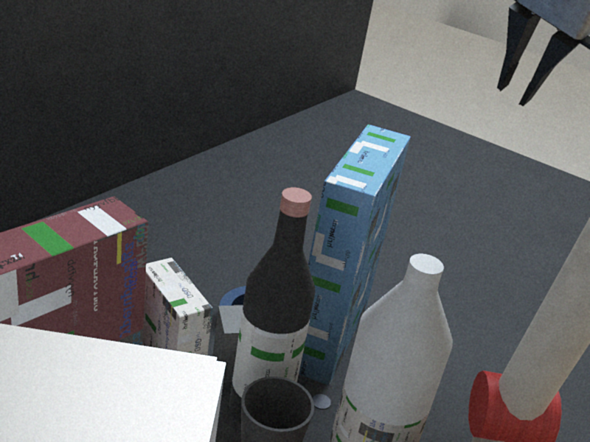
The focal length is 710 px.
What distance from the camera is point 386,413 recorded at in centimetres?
65.7

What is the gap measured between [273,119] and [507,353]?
2.615 feet

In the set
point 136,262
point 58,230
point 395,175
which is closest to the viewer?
point 58,230

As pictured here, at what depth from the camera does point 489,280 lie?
117.9 cm

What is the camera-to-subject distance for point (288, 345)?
77.0cm

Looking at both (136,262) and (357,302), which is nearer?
(136,262)

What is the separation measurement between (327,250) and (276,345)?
12.8 cm

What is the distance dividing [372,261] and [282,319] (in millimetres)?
230

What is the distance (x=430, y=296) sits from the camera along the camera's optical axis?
621mm

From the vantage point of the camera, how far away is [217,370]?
1.234ft

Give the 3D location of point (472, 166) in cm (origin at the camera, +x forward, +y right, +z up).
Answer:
(155.2, 39.0, 11.9)

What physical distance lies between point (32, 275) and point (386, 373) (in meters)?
0.32

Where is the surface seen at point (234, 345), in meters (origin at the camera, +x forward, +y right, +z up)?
(0.860, -0.074, -0.152)

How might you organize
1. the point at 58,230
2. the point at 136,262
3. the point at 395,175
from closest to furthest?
the point at 58,230, the point at 136,262, the point at 395,175

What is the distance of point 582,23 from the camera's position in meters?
0.74

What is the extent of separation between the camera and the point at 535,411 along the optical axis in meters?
0.65

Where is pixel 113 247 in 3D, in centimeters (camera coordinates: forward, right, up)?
(63.5, -16.3, -2.4)

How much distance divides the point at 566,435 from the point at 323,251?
1.318 ft

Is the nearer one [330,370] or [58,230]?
[58,230]

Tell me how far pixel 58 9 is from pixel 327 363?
24.45 inches

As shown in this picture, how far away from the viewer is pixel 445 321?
0.64 m

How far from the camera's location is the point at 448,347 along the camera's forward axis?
0.64 m

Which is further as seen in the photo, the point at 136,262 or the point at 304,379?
the point at 304,379
